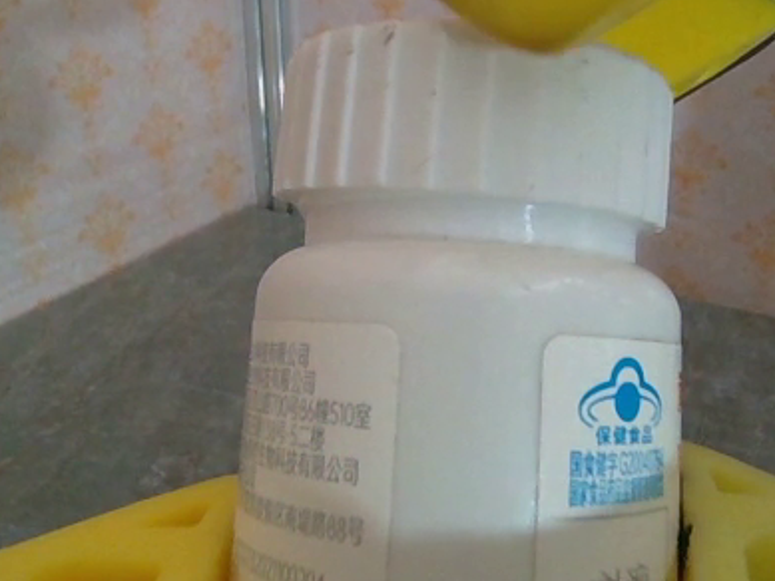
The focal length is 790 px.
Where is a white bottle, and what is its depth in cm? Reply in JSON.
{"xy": [453, 406], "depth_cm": 6.5}
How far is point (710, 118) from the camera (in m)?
0.63
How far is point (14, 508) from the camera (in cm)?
39.2
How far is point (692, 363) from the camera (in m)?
0.53
